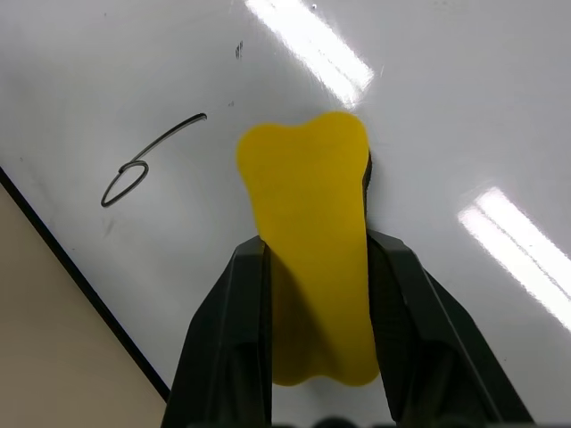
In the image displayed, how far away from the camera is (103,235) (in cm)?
12.9

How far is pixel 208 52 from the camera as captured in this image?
0.377 ft

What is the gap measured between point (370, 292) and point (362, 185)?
1.05 inches

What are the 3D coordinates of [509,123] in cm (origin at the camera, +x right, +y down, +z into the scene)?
(6.3, -2.5, 9.6)

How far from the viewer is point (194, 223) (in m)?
0.119

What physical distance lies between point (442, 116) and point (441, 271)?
0.045 m

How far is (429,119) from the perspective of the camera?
0.101 m

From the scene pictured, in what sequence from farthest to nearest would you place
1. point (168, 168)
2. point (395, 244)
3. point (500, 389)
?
point (168, 168) → point (395, 244) → point (500, 389)

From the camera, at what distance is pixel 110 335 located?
12.8 cm

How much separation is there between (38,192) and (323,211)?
11.5cm

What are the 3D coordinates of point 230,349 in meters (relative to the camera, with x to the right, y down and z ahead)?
(-0.009, 0.024, 0.061)

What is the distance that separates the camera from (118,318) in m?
0.130

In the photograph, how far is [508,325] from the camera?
9.9 cm

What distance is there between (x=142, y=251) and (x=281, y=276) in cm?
6.1

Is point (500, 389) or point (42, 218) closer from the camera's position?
point (500, 389)

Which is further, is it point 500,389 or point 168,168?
point 168,168

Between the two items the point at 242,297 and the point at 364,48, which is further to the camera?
the point at 364,48

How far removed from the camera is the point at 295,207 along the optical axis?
0.290 ft

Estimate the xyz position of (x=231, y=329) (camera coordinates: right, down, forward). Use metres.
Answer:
(-0.009, 0.021, 0.064)

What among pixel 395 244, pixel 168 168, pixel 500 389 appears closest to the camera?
pixel 500 389

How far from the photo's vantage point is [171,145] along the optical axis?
0.120m

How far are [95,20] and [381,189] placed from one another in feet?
0.380

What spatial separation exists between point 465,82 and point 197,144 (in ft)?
0.273
